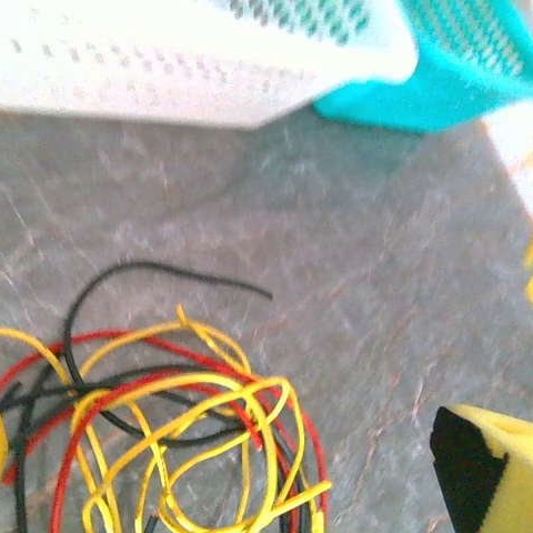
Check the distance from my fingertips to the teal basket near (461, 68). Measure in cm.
29.5 cm
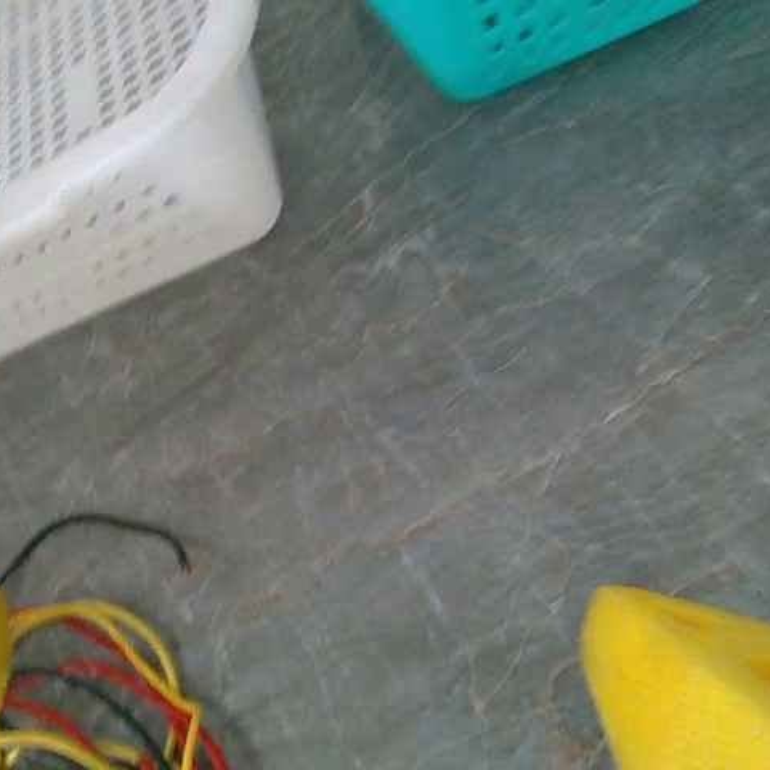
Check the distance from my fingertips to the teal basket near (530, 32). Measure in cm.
19.7 cm
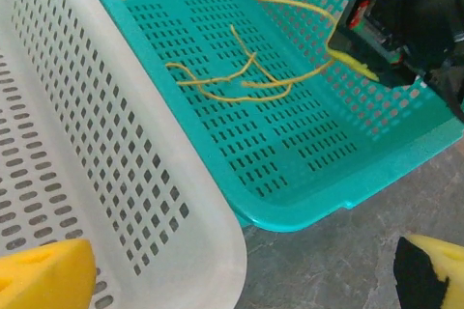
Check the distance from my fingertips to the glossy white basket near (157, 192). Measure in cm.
12.1 cm
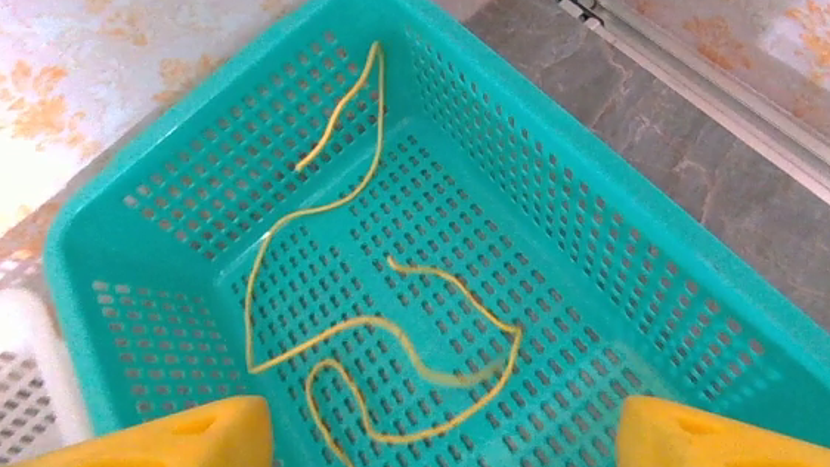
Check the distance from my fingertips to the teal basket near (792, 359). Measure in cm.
16.2 cm
